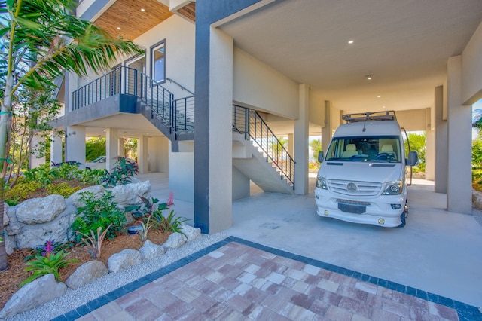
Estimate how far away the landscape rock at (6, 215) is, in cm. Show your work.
Edges: (4, 202), (4, 226)
True size ≈ 34.8 cm
Size in pixels = 226 - 202 = 24 px
Focal length ≈ 230 px
Depth = focal length * true size / size in pixels = 230 * 34.8 / 24 = 333.5 cm
